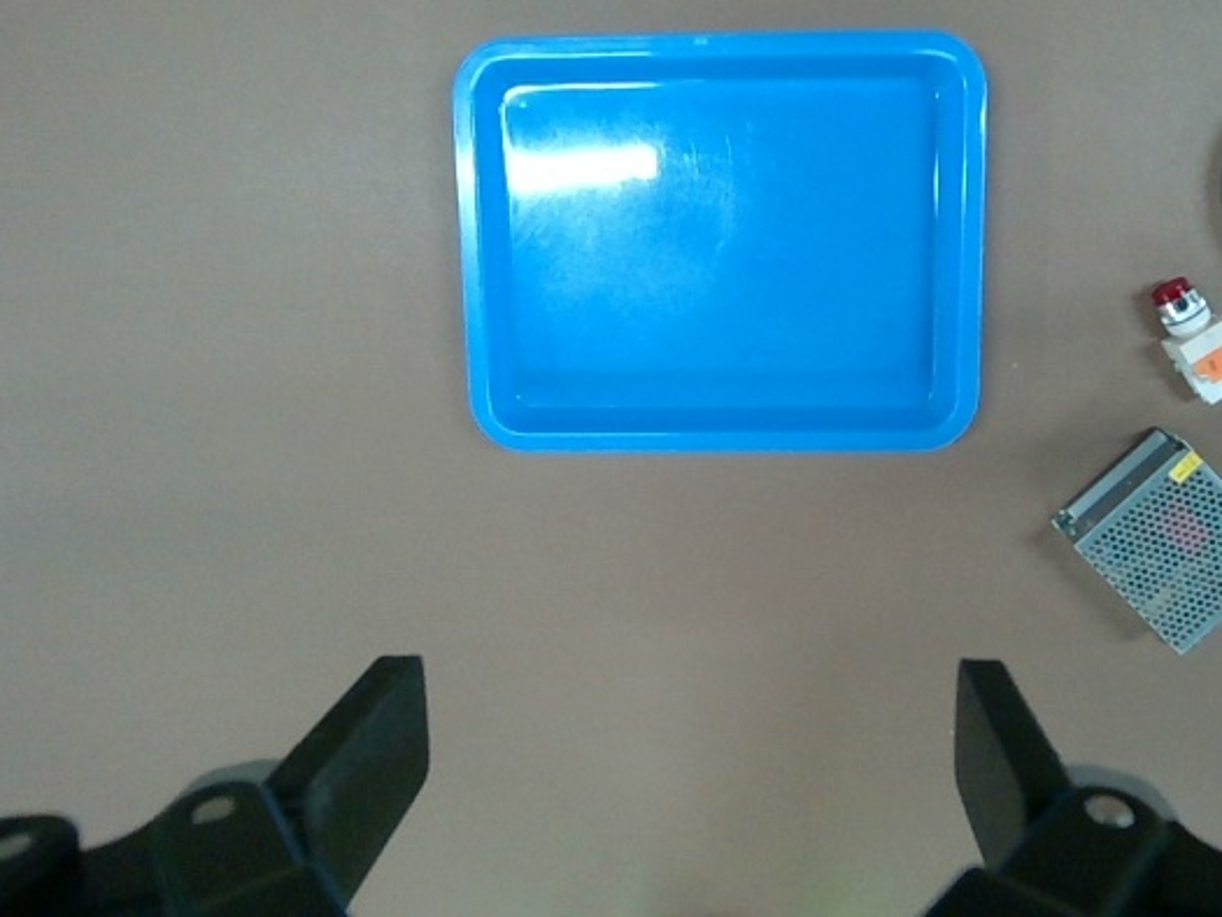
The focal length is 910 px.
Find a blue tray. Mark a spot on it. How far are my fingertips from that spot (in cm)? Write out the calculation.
Where the fingertips would meet: at (690, 709), depth ≈ 16.4 cm
Blue tray: at (722, 231), depth ≈ 60.2 cm
Forward = object depth - fingertip depth = 60.2 - 16.4 = 43.8 cm
Right of the fingertips ≈ -0.6 cm
Down from the fingertips ≈ -15.3 cm
Straight-line distance = √(forward² + right² + down²) = √(43.8² + (-0.6)² + (-15.3)²) = 46.4 cm
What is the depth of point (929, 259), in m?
0.602
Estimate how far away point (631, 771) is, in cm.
66.7
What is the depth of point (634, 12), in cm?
58.1
